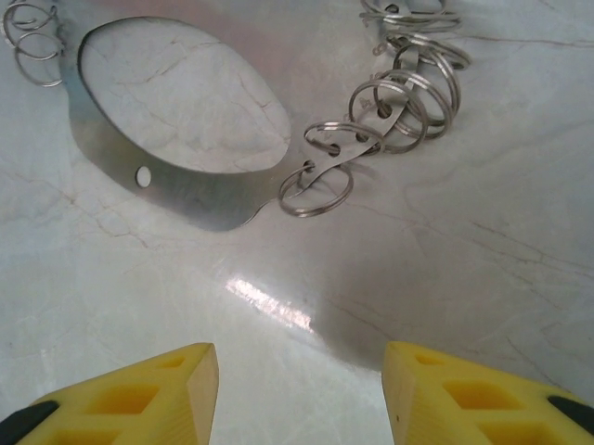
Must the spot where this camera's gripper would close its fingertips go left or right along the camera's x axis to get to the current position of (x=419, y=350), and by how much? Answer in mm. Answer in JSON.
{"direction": "right", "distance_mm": 27}

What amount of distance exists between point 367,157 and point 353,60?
2.9 centimetres

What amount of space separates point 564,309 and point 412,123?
62 mm

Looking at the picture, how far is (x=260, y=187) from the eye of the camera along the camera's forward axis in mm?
126

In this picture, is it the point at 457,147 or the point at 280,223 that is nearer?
the point at 457,147

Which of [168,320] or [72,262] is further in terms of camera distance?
[72,262]

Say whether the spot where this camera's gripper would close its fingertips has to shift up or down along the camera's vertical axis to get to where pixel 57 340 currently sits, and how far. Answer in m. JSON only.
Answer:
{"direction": "down", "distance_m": 0.024}

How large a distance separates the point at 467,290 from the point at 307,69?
0.269 feet

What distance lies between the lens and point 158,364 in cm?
7.8

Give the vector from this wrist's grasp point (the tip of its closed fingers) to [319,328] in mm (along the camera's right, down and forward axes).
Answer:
(7, -1, 27)

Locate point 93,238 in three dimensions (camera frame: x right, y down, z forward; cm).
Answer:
(-9.1, 0.7, 16.6)

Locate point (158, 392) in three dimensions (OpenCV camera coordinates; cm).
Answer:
(-2.5, 3.2, 6.8)

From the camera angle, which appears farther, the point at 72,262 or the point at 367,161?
the point at 72,262

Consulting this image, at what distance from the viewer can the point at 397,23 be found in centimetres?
10.4

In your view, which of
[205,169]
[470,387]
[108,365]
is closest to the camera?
[470,387]

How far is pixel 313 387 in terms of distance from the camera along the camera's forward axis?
12.1 centimetres

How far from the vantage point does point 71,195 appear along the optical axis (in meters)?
0.17

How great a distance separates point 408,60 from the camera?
10.3cm

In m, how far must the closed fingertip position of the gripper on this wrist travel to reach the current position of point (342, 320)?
0.03

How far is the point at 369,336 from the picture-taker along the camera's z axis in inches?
4.42

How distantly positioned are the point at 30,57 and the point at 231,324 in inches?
6.54

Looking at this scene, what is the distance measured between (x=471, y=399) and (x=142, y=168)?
0.14 m

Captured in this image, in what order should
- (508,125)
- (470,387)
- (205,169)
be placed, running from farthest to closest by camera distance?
(205,169)
(508,125)
(470,387)

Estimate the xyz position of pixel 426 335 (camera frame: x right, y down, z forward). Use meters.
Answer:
(0.039, 0.032, 0.105)

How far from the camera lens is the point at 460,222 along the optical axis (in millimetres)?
100

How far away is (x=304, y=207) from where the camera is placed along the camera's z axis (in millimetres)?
120

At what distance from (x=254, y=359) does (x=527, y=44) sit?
0.12 metres
